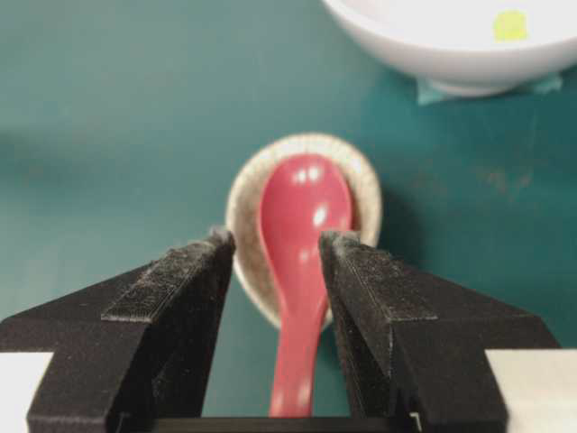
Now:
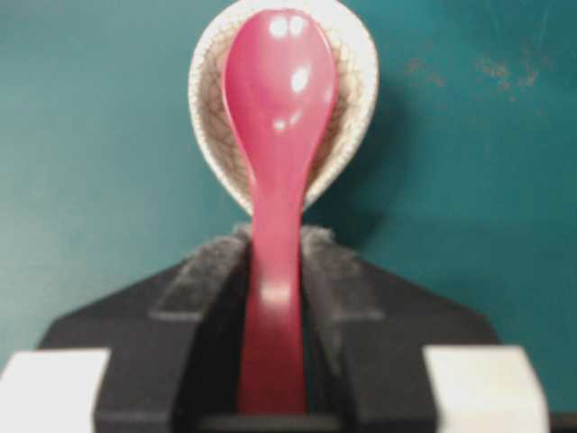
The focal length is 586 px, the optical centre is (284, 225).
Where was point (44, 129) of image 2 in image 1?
[117, 267]
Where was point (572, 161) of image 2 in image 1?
[568, 255]
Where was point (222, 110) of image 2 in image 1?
[256, 242]
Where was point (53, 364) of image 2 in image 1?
on the gripper
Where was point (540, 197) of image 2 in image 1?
[540, 291]
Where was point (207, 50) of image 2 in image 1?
[240, 194]
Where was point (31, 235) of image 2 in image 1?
hidden
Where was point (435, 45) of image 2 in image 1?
[437, 161]
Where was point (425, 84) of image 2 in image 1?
[431, 197]
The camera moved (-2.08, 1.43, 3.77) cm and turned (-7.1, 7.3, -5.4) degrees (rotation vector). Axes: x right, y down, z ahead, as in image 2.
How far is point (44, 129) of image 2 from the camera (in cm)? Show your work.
Same point in image 1: (117, 267)
Lens distortion: small
Corrected for the turn = (117, 267) rotated by (7.1, -7.3, 5.4) degrees = (33, 174)
Disparity in y = 174 - 129 = 45 px
Pixels from centre = 174 - 225 = -51 px
Depth = (focal length * move down - pixels from centre * move ahead) / disparity = (586 * 1.43 - (-51) * 3.77) / 45 = (837.98 - (-192.27)) / 45 = 1030.25 / 45 = 22.9 cm
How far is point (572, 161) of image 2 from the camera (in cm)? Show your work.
Same point in image 1: (568, 255)
Lens distortion: small
Corrected for the turn = (568, 255) rotated by (7.1, -7.3, 5.4) degrees = (480, 204)
Disparity in x = 480 - 572 = -92 px
Pixels from centre = 480 - 284 = 196 px
Depth = (focal length * move right - pixels from centre * move ahead) / disparity = (586 * (-2.08) - 196 * 3.77) / (-92) = (-1218.88 - 738.92) / (-92) = -1957.8 / (-92) = 21.3 cm
